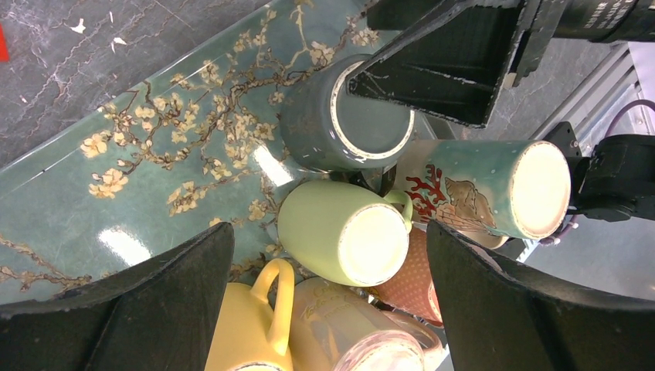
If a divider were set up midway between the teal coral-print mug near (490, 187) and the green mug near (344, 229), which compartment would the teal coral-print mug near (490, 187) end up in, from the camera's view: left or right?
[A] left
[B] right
B
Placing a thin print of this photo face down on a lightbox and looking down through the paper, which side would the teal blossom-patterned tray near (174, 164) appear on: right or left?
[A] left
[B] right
B
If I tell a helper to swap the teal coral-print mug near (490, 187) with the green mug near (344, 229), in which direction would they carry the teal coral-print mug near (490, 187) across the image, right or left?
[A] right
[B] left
B
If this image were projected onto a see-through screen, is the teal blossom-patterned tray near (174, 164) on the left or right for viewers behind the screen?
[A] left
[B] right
B
